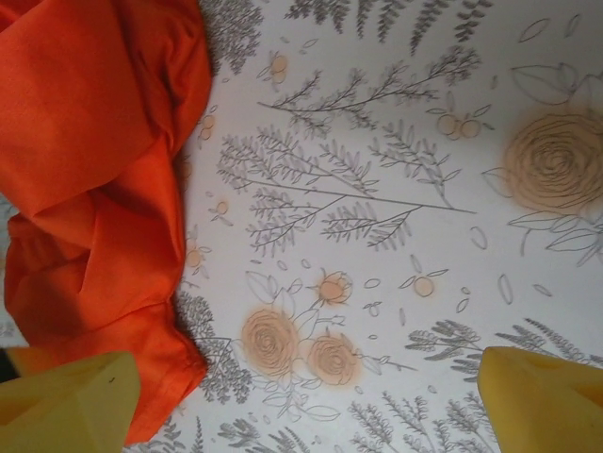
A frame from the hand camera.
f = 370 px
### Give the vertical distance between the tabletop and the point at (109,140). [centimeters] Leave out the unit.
6.1

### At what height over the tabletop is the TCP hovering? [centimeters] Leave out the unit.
10.0

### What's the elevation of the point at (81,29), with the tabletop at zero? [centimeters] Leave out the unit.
8.0

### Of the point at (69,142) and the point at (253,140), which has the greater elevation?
point at (69,142)

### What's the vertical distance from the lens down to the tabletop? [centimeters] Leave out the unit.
18.2

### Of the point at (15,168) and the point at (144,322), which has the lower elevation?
point at (144,322)

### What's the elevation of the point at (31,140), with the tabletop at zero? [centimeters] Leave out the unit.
9.2

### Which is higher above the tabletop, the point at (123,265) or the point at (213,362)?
point at (123,265)

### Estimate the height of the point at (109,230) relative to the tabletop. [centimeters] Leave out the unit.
4.1

